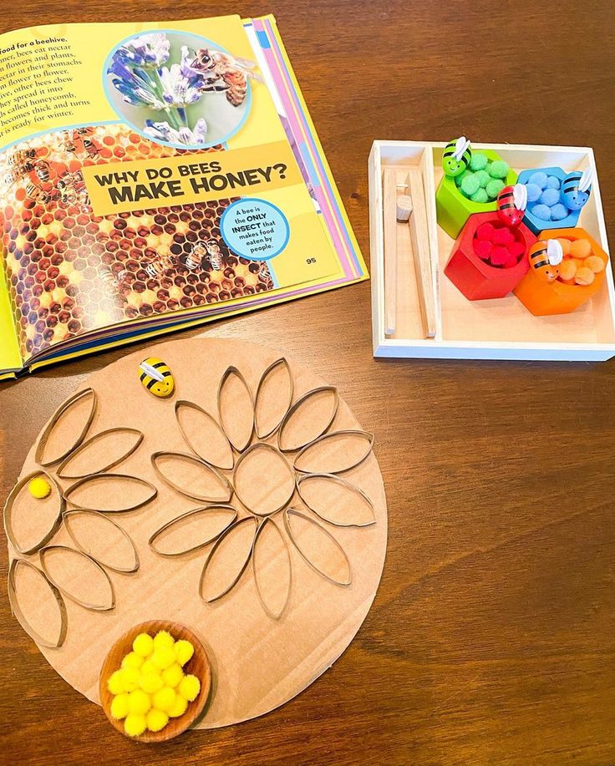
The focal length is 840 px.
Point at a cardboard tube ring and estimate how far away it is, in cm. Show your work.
Position in the image: (256, 570)
Edge pixels: (267, 516), (276, 619)
Span in the image = sqrt((276 - 267)^2 + (619 - 516)^2) = 103 px
True span: about 6.0 cm
Depth = focal length * true span / span in the image = 840 * 6.0 / 103 = 48.9 cm
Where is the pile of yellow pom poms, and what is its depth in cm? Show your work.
Position in the image: (153, 683)
Edge pixels: (128, 734), (172, 636)
Span in the image = sqrt((172 - 128)^2 + (734 - 636)^2) = 107 px
True span: about 5.6 cm
Depth = focal length * true span / span in the image = 840 * 5.6 / 107 = 44.0 cm
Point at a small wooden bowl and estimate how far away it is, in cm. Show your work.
Position in the image: (189, 667)
Edge pixels: (148, 621), (170, 738)
Span in the image = sqrt((170 - 148)^2 + (738 - 621)^2) = 119 px
True span: about 6.4 cm
Depth = focal length * true span / span in the image = 840 * 6.4 / 119 = 45.2 cm
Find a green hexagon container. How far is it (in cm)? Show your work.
Position in the image: (461, 204)
Edge pixels: (439, 225), (501, 158)
Span in the image = sqrt((501 - 439)^2 + (225 - 158)^2) = 91 px
True span: about 6.0 cm
Depth = focal length * true span / span in the image = 840 * 6.0 / 91 = 55.4 cm
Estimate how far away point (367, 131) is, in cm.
59.3
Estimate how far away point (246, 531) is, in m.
0.49
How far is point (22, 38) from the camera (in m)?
0.57
